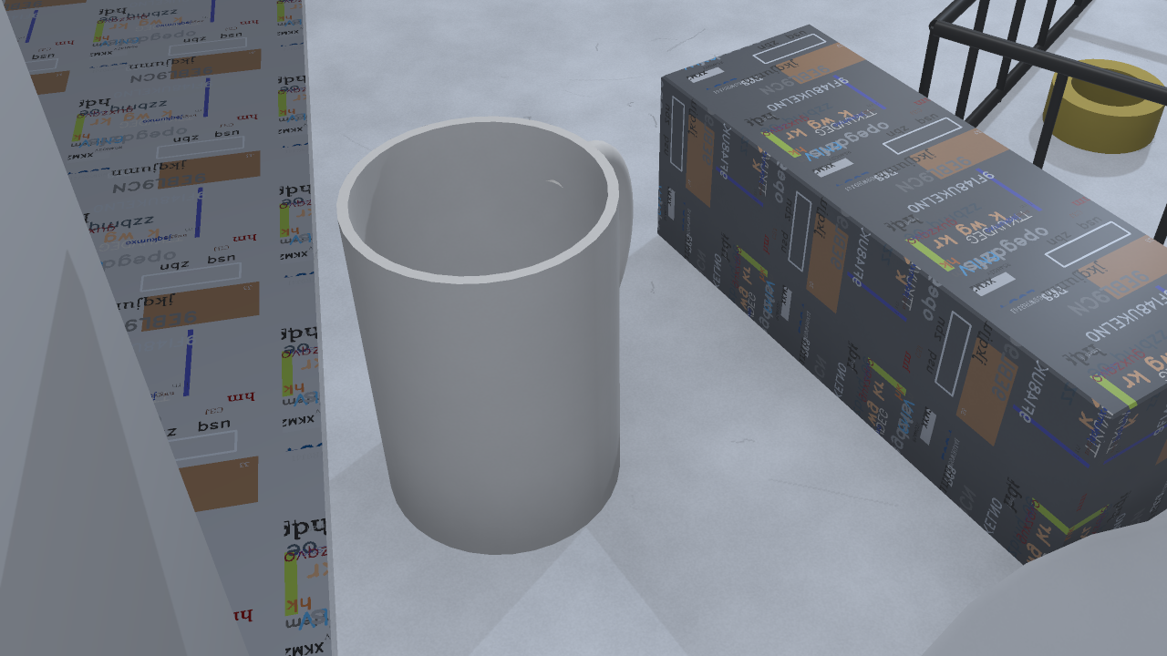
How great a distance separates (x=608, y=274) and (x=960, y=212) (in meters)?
0.122

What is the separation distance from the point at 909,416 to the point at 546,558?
0.407ft

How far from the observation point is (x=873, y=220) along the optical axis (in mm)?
373

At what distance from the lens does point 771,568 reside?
36.7 cm

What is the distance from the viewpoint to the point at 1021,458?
34.7cm

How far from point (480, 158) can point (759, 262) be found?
0.119 m

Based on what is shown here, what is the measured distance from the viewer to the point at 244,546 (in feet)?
4.296

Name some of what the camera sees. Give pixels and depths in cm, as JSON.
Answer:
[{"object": "mug", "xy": [492, 348], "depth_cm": 31.4}]

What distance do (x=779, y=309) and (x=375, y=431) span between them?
148 mm

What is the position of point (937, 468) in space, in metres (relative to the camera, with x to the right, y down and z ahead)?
(0.113, 0.045, 0.384)

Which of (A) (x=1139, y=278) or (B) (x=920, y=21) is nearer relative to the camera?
(A) (x=1139, y=278)

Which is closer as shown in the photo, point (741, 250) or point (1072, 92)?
point (741, 250)

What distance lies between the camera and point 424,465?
0.353m

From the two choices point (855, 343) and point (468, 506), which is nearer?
point (468, 506)

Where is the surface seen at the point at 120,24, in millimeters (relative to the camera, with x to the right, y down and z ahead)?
(-838, -551, 2187)

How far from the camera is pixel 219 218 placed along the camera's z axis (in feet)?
5.734

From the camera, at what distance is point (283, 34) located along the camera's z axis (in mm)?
2146

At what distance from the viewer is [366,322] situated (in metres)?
0.331
